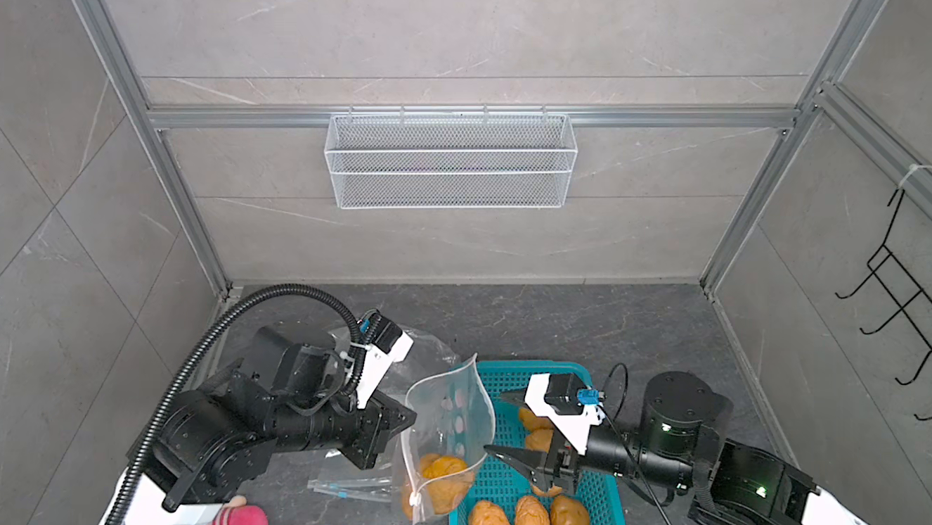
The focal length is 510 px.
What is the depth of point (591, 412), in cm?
47.1
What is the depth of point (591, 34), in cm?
84.2
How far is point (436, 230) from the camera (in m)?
1.172
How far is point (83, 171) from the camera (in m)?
0.799
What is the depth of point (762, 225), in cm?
109.7
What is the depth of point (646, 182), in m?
1.065
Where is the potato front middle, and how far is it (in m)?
(531, 523), 0.815 m
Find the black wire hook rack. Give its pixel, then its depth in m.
(888, 269), 0.774 m
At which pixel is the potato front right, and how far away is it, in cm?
(569, 519), 82.5 cm
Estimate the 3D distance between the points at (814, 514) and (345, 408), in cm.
42.9
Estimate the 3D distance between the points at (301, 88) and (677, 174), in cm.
75.7
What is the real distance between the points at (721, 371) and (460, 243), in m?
0.626
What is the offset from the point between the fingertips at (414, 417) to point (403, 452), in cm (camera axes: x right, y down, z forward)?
-1.3, 4.1, -0.2
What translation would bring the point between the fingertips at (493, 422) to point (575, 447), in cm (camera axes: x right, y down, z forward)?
7.5, 1.1, -7.2
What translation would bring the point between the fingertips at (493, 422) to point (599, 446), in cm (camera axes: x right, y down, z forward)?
10.0, 1.2, -6.6
